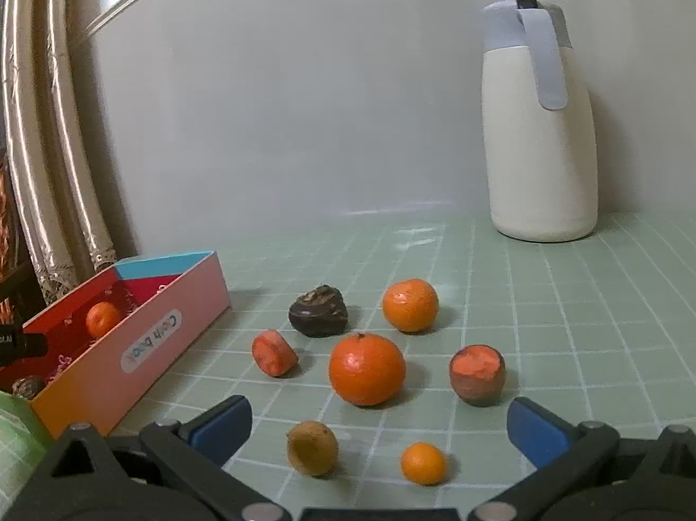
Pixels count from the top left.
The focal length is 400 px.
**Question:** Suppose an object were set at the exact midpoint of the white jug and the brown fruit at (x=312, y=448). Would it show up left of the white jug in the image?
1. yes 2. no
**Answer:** 1

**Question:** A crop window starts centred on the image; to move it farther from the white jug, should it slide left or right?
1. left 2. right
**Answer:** 1

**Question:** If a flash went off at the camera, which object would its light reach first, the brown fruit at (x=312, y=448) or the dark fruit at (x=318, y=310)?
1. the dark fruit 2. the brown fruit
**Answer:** 2

